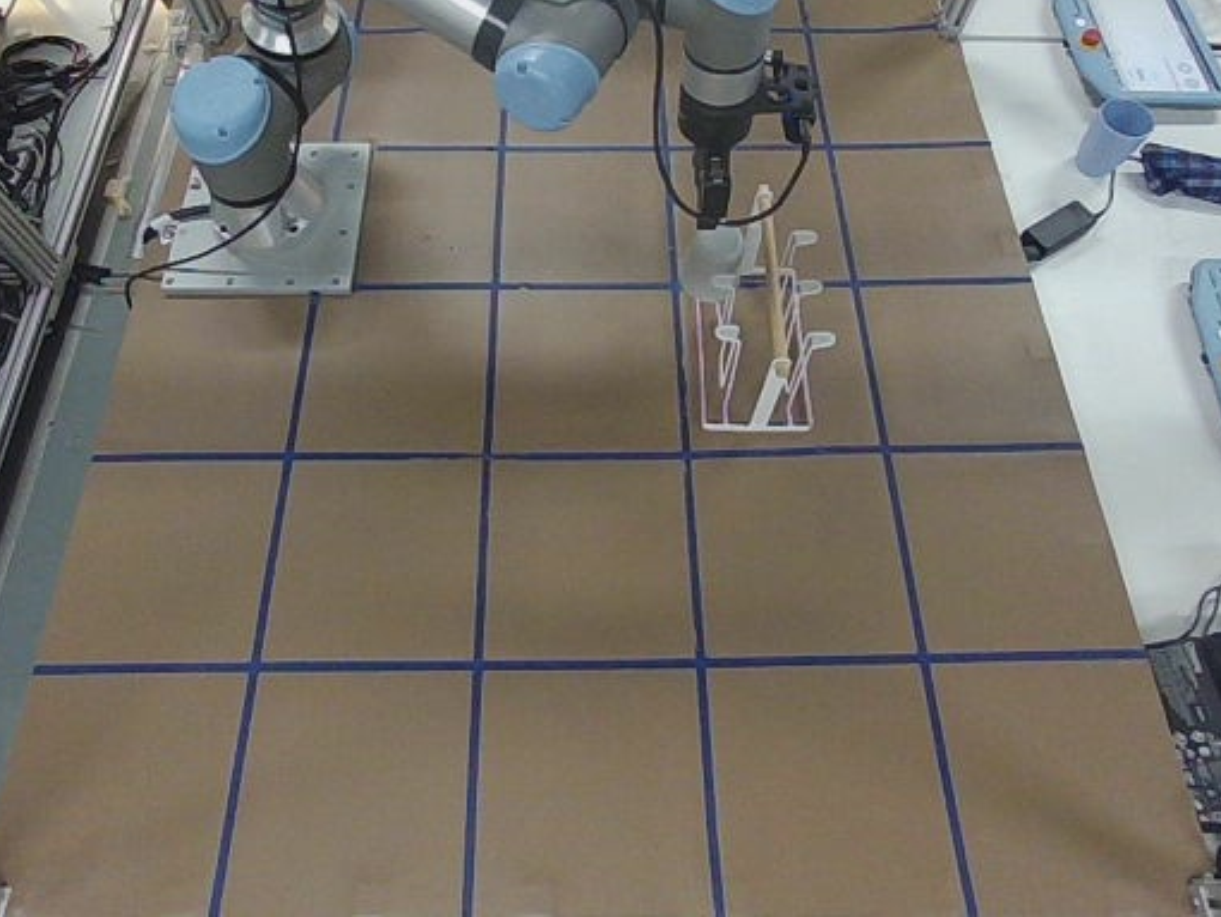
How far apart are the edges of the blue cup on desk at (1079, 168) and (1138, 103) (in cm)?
12.1
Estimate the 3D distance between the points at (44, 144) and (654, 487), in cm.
187.5
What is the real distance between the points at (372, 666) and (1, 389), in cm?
134.5
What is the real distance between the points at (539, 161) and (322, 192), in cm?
31.0
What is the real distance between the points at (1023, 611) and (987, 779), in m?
0.180
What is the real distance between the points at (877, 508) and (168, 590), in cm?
80.8
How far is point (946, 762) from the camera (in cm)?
89.2
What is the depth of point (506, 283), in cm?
118.3
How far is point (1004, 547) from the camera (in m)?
1.001
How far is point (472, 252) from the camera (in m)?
1.205
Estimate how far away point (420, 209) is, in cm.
124.7
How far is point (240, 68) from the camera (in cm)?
103.9
